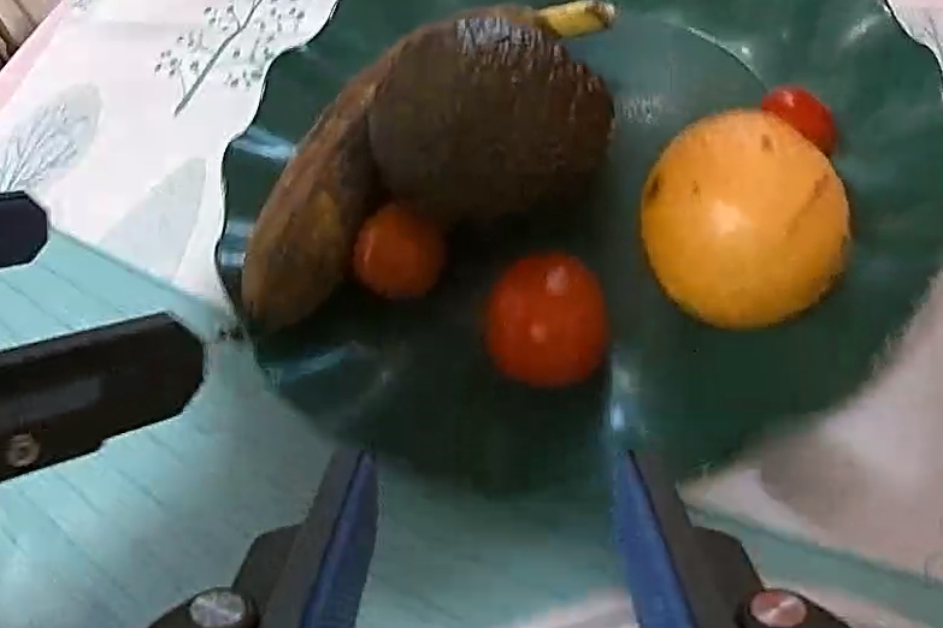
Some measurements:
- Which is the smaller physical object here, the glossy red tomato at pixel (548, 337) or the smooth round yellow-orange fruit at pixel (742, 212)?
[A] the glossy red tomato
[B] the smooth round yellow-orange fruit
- A
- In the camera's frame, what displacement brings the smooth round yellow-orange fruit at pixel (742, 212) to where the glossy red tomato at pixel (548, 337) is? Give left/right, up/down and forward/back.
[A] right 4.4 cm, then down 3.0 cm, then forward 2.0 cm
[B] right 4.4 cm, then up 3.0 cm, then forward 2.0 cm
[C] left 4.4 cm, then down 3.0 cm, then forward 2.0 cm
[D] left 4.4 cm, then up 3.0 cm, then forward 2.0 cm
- C
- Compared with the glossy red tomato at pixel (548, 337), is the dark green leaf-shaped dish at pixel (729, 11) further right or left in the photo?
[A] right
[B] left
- A
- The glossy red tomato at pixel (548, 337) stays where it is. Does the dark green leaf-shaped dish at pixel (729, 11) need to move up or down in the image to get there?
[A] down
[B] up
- A
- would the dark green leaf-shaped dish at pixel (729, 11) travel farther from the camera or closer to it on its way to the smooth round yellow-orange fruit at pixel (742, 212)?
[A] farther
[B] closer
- B
